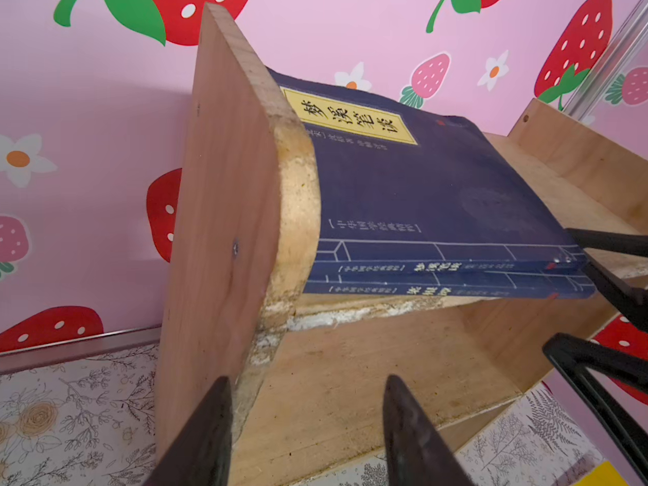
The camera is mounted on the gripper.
(1) Horizontal direction for moving the navy book @ (428, 204) to the yellow label @ (326, 112)? (left/right)
A. right B. left
Solution: B.
(2) Does a forward move of 8.3 centimetres leave the gripper's fingertips short of the yellow label @ (326, 112)?
A. No B. Yes
Solution: B.
(3) Compared with the navy book @ (428, 204), is the yellow label @ (326, 112) down or up in the picture?
A. down B. up
Solution: B.
(4) Determine whether a 16 centimetres forward translation of the gripper moves the fingertips beyond the point level with the navy book @ (428, 204).
A. Yes B. No
Solution: A.
